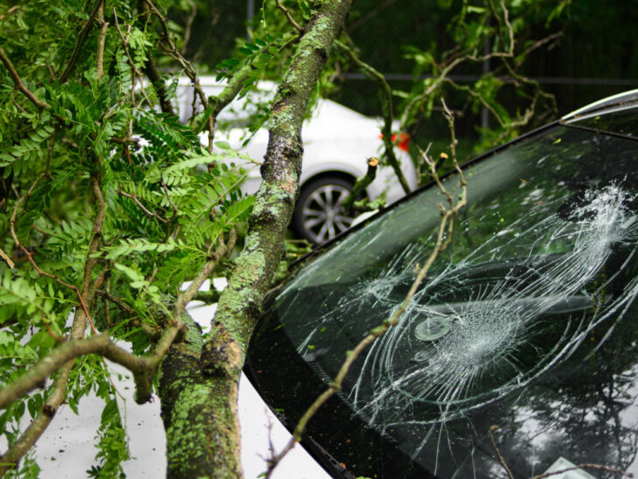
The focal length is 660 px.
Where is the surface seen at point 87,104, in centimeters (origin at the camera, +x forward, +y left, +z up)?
(150, 52, 30)

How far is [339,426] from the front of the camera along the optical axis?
1357 mm

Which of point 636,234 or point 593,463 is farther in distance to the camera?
point 636,234

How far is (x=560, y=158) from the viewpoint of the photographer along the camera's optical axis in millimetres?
1926

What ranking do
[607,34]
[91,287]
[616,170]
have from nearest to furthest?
[91,287] < [616,170] < [607,34]

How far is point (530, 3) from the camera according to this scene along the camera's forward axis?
4.29 meters

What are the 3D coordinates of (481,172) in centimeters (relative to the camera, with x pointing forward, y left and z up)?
(213, -52, 21)

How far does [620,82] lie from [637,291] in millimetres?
9632

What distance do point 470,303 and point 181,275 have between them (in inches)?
25.9

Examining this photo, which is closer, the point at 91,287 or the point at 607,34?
the point at 91,287

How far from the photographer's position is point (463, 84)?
31.9 ft

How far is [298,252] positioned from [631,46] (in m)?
9.24

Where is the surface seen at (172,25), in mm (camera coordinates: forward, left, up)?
(3334, 730, 1067)

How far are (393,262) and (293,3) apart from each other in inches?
82.8

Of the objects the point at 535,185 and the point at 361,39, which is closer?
the point at 535,185

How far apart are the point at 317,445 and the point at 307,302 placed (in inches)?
21.8

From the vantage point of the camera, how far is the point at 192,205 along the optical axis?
1437 mm

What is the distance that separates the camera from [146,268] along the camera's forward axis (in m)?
1.44

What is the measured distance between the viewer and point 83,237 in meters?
1.55

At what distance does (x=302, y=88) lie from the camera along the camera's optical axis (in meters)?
1.66

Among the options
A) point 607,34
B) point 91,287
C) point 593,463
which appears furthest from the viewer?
point 607,34

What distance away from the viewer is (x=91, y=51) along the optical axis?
192 centimetres

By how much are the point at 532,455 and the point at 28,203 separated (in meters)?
1.34
